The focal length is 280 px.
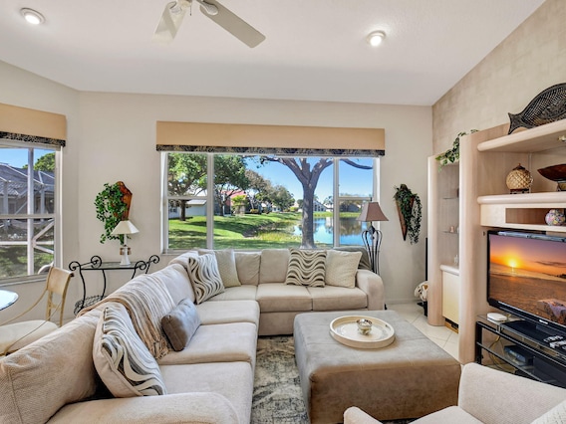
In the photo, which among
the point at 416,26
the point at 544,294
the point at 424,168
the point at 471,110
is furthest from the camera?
the point at 424,168

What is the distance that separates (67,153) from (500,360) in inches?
196

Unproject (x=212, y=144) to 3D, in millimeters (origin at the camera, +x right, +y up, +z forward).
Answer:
(-913, 883, 3746)

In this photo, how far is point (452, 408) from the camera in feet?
4.09

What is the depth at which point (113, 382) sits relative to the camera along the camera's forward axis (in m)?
1.11

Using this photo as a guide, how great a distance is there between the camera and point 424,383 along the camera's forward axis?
5.42ft

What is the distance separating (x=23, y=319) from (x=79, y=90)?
278 cm

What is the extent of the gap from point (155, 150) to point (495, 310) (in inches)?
162

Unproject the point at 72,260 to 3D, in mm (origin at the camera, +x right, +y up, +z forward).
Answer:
(-2626, -605, 3648)

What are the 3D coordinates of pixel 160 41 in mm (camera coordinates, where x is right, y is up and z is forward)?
(-843, 1187, 1999)

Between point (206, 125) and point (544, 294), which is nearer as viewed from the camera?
point (544, 294)

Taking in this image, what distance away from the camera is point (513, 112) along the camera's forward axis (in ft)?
8.93

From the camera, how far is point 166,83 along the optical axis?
3468mm

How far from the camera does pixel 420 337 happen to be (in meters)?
1.98

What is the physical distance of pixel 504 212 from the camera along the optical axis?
84.6 inches

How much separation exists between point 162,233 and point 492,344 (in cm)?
380

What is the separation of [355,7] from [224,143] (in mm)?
2128

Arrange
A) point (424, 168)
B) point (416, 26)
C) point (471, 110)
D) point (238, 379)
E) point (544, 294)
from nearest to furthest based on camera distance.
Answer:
point (238, 379) < point (544, 294) < point (416, 26) < point (471, 110) < point (424, 168)

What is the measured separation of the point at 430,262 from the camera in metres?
3.24

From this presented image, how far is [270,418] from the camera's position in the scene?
1761mm

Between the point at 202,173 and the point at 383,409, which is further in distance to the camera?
the point at 202,173

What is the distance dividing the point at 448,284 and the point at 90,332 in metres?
3.26

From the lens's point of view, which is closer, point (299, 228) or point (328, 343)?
point (328, 343)
